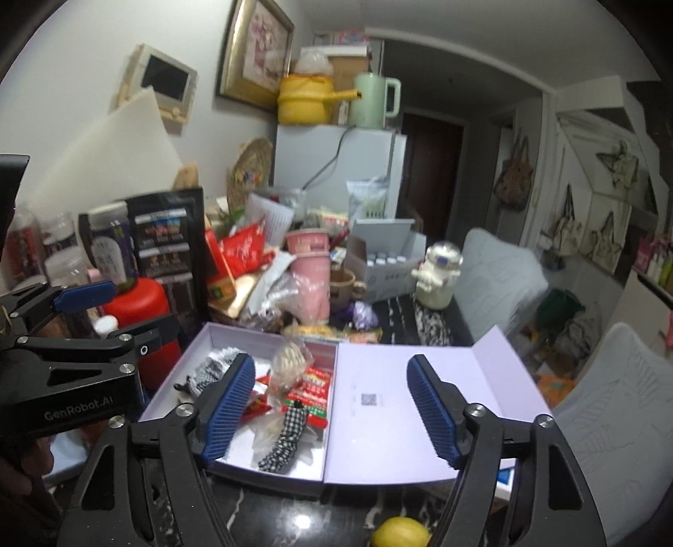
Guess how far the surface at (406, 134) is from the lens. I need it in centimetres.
315.8 cm
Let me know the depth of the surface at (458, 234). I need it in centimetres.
331.9 cm
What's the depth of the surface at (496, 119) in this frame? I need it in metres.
2.032 m
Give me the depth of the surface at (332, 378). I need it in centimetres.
39.0 cm
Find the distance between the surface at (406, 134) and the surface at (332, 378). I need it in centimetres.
378.8 cm
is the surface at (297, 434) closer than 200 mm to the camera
nope
